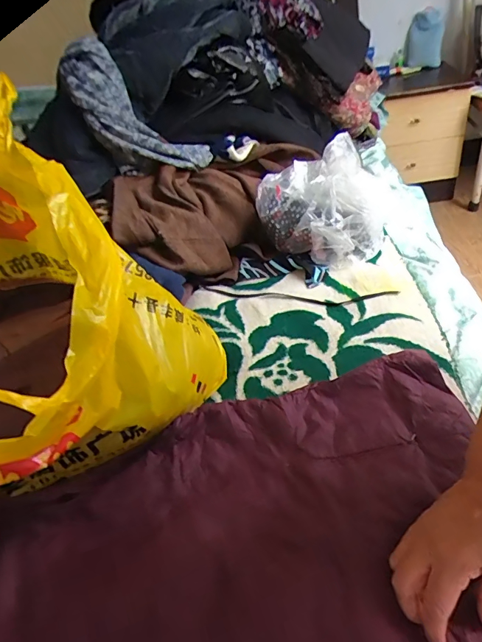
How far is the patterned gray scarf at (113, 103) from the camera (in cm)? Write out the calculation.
Edge pixels: (70, 45), (197, 170)
Real size ≈ 30.5 cm
Size in the image = √((197 - 70)² + (170 - 45)²) = 178 px
Focal length ≈ 420 px
Distance = focal length · real size / size in the image = 420 · 30.5 / 178 = 72.0 cm
